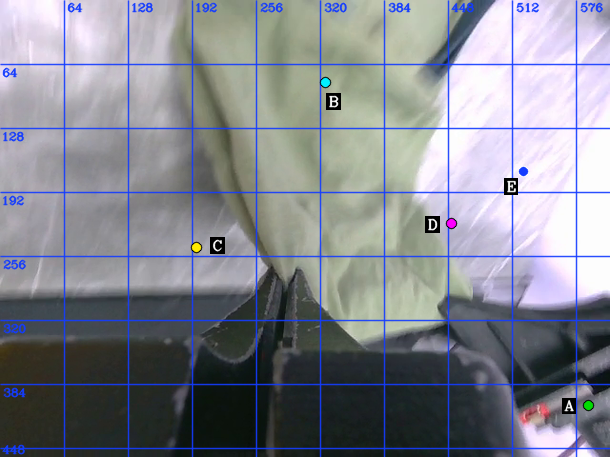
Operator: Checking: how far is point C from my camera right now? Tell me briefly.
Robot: Around 10.4 inches.
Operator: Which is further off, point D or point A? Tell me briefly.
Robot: Point D lies farther out.
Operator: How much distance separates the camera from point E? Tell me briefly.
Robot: Around 20.1 inches.
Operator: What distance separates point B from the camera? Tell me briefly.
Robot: Close to 10.7 inches.
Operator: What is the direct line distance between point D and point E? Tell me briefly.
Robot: Close to 6.2 inches.
